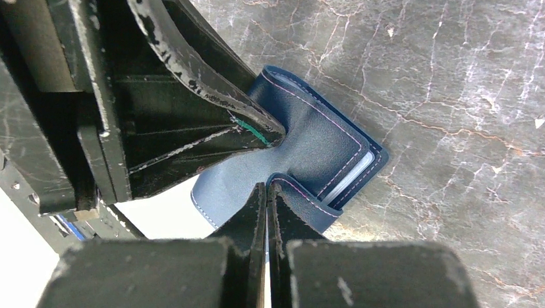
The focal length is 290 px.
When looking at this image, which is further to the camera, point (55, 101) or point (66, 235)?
point (66, 235)

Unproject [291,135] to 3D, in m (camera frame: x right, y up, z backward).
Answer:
(0.010, 0.009, -0.148)

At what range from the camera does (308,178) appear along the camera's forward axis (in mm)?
149

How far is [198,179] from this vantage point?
178 mm

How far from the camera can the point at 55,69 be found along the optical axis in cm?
6.7

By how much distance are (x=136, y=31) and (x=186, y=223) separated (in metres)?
0.175

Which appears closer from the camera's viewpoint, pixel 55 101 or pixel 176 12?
pixel 55 101

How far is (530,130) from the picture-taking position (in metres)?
0.119

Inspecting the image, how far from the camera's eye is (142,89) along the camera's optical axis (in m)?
0.088

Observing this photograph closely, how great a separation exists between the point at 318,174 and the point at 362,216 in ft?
0.121

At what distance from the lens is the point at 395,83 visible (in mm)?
139

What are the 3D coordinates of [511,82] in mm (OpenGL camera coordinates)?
(100, 30, -119)

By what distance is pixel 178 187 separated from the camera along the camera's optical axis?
21.8 cm

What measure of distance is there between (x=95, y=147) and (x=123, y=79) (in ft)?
0.069

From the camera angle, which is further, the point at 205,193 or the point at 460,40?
the point at 205,193

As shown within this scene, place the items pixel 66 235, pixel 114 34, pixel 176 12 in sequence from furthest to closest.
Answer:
pixel 66 235
pixel 176 12
pixel 114 34

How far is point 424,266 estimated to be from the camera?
32 millimetres

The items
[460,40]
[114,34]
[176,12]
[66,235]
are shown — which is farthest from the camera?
[66,235]

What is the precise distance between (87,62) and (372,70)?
0.124 m

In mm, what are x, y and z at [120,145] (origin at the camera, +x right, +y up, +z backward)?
(-44, 3, -82)

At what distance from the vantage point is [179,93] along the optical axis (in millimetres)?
96

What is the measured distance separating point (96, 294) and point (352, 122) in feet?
0.446

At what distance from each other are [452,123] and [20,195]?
0.439 m
